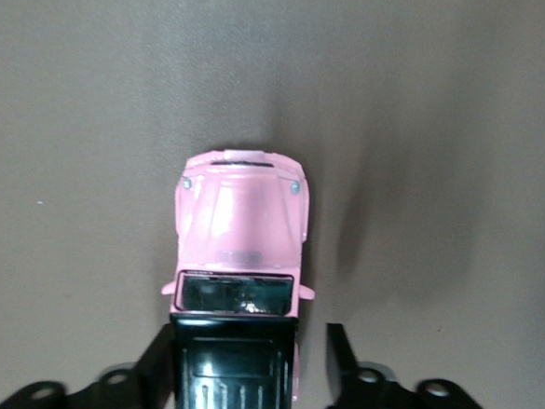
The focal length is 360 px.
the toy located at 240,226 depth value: 13.1 cm
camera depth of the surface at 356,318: 17.7 cm
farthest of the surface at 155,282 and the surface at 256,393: The surface at 155,282
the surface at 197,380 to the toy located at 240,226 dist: 5.6 cm
